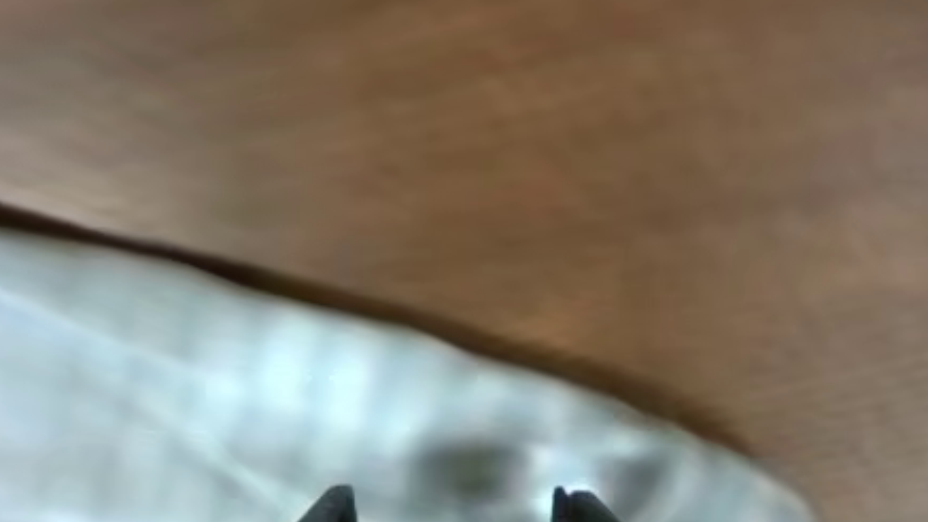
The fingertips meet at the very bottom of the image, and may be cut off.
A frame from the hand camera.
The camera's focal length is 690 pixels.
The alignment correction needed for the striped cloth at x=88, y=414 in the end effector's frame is 2.4 inches to the left and 0.1 inches up.
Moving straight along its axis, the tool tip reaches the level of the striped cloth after 0.7 inches.
